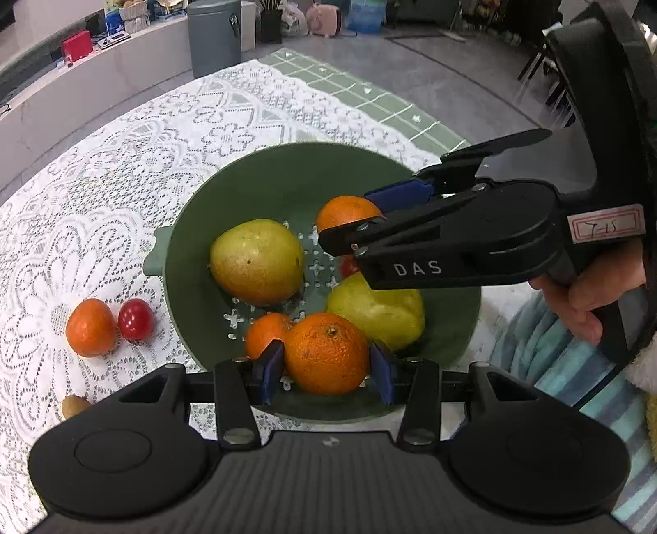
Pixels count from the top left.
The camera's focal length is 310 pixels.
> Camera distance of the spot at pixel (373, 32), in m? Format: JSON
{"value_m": 1.747}
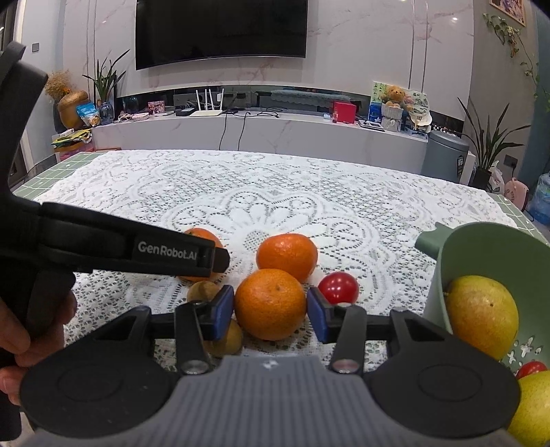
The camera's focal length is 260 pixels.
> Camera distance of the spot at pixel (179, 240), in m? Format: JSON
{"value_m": 0.105}
